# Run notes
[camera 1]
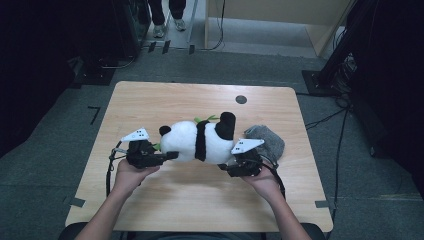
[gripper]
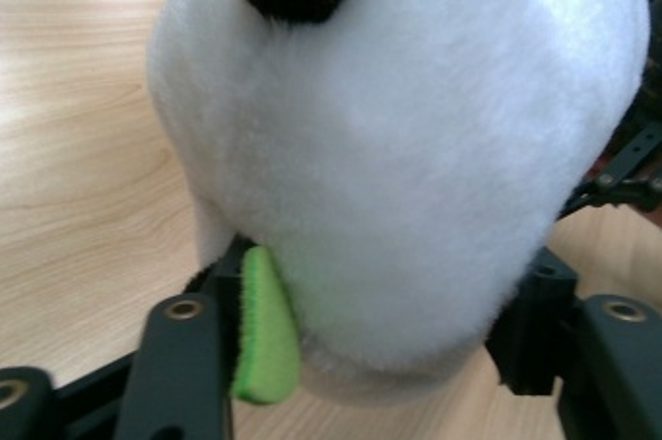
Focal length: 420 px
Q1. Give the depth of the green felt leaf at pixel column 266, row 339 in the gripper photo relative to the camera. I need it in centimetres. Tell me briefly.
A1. That's 7.4 cm.

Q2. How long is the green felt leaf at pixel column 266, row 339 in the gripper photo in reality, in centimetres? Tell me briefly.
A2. Estimated 2.7 cm.

